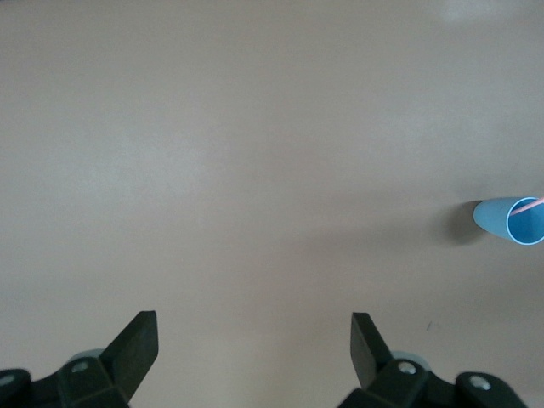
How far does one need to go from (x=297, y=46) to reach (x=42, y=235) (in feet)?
1.90

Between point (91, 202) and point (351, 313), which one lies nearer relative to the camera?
point (91, 202)

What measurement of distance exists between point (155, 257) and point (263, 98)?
35.6cm

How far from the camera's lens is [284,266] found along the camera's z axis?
2.054ft

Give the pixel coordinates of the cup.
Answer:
[510,220]

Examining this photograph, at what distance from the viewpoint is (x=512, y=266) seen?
25.43 inches

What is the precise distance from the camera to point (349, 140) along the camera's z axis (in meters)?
0.61

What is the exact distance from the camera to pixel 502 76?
61.0cm

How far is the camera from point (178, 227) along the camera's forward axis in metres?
0.61

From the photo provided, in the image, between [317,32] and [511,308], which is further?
[511,308]

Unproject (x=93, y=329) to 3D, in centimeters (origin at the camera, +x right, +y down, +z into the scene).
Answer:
(-34.4, 23.2, 62.2)

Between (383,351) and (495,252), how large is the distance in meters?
0.66

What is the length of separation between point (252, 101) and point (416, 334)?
552 mm

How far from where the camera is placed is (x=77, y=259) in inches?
23.94

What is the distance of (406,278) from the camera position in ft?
2.10

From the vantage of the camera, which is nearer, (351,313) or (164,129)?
(164,129)

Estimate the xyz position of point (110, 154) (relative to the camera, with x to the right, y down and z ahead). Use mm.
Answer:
(-296, -97, 593)

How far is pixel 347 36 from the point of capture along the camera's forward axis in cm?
59.1
